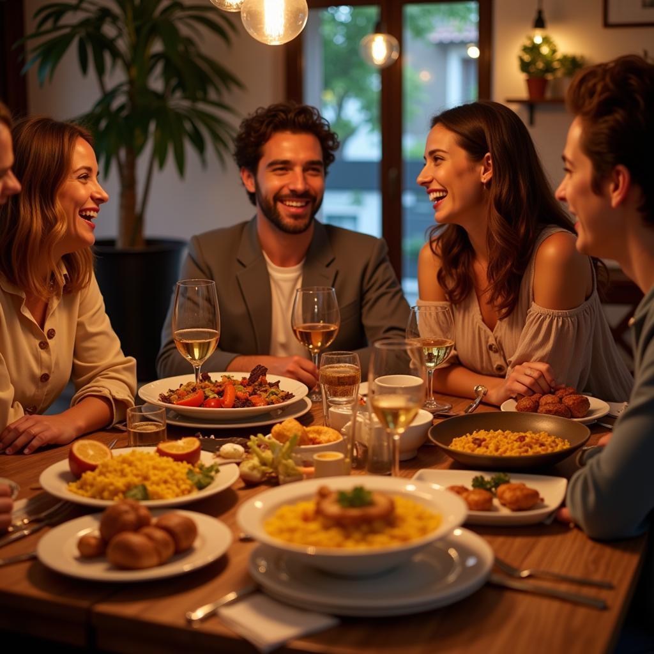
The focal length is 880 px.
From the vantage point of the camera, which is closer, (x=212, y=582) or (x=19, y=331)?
(x=212, y=582)

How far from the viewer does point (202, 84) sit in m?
5.31

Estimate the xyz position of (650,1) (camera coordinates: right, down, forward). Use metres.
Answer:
(1.97, -1.99, 5.40)

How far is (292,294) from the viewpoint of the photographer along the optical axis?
10.1ft

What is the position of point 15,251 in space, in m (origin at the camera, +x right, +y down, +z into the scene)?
(-0.75, -0.18, 2.13)

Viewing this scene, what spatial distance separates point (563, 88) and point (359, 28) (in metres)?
1.51

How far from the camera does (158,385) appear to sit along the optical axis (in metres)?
2.17

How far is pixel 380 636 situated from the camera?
1095 millimetres

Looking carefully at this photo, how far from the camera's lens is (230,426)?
1.92 m

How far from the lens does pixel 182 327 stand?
6.64ft

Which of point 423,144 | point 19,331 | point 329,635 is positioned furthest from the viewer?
point 423,144

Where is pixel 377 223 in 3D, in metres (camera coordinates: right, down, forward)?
(0.36, -0.74, 6.30)

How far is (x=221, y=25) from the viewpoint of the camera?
19.5 feet

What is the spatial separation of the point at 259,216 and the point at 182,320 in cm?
120

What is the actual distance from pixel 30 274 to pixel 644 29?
15.0ft

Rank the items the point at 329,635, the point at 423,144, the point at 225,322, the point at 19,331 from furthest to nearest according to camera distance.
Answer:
the point at 423,144
the point at 225,322
the point at 19,331
the point at 329,635

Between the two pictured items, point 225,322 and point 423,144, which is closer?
point 225,322

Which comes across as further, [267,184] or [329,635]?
[267,184]

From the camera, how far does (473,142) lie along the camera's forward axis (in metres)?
2.51

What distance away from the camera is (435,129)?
2.59 meters

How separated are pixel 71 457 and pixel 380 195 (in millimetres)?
4926

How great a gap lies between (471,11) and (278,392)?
15.2 ft

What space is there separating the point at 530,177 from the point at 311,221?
0.89 m
